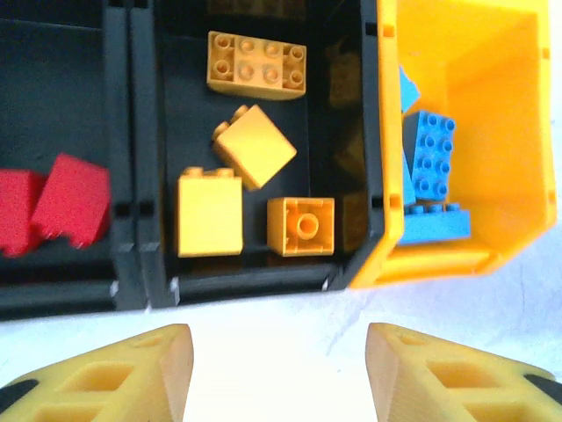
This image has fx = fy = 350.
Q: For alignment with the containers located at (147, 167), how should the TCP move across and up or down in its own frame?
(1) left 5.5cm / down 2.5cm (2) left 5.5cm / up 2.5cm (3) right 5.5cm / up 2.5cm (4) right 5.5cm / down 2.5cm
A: (2)
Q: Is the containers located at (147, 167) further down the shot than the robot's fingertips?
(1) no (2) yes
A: (1)
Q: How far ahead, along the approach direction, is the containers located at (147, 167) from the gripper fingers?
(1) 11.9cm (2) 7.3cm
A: (2)
